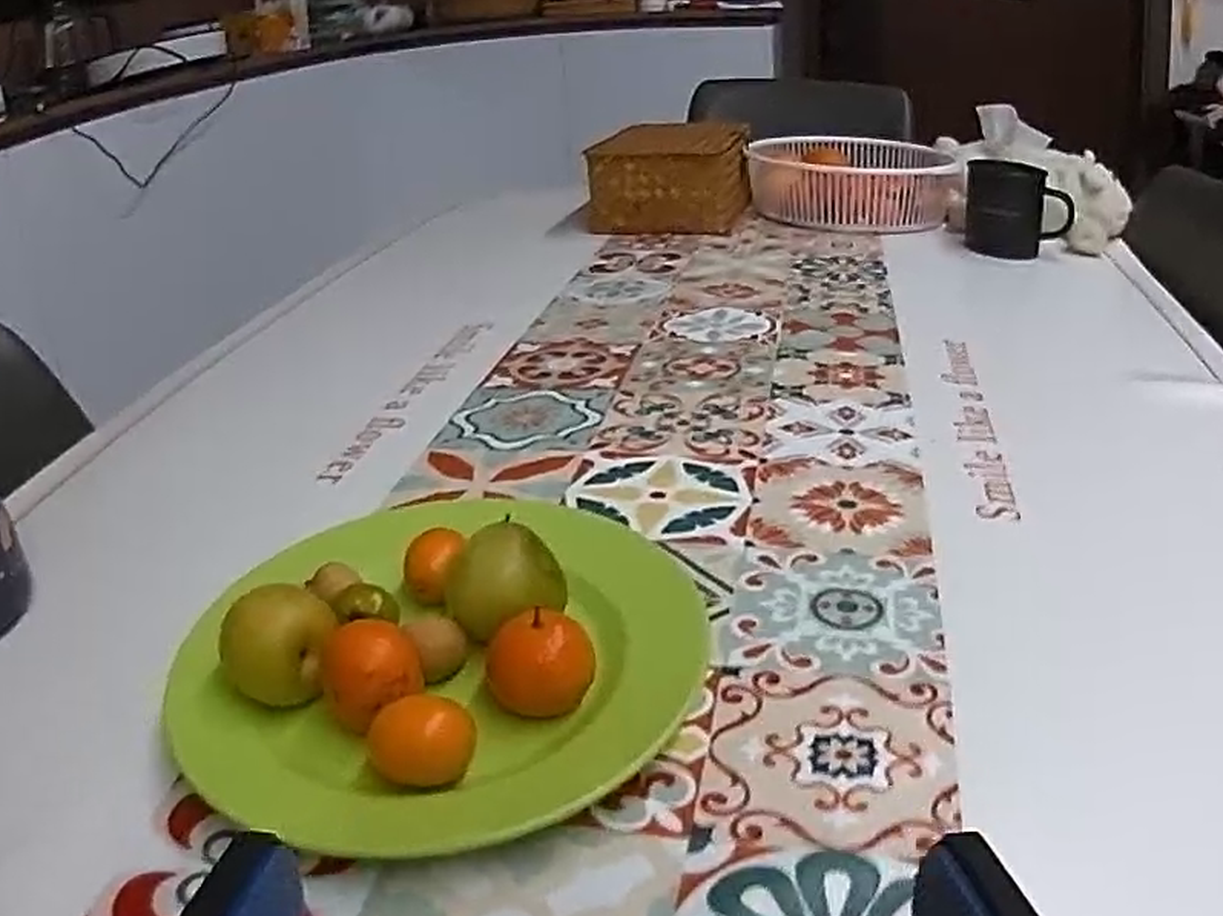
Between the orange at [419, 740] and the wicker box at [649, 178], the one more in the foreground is the orange.
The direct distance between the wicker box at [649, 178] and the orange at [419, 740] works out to 811 mm.
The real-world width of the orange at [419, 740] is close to 37 mm.
